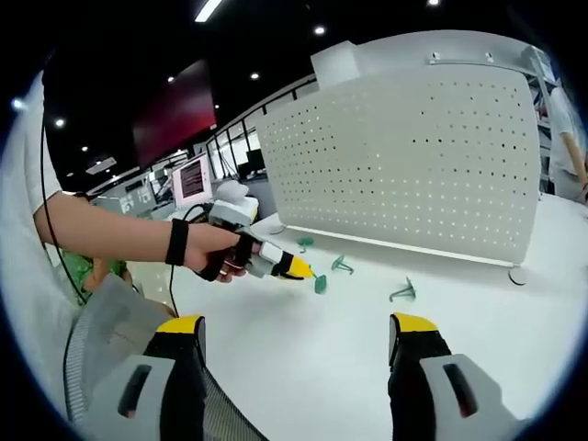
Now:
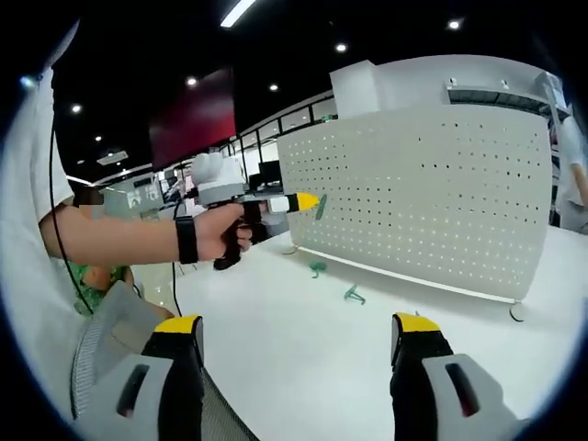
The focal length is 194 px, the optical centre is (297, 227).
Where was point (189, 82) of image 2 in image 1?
[168, 80]
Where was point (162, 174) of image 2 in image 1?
[152, 174]
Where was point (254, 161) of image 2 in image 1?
[241, 151]
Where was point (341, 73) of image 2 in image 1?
[322, 56]
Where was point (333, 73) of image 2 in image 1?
[314, 56]
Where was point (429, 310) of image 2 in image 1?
[421, 277]
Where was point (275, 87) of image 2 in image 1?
[256, 76]
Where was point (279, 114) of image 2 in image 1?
[263, 102]
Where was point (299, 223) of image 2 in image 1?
[284, 201]
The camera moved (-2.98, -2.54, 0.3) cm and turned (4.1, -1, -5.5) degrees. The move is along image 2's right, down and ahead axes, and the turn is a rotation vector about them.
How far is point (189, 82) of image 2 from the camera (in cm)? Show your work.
Match in image 1: (168, 80)
Lens distortion: too large to triangulate
Estimated depth ≈ 59.8 cm
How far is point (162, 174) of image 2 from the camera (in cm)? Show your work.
Match in image 1: (152, 174)
Lens distortion: too large to triangulate
Estimated depth ≈ 437.1 cm
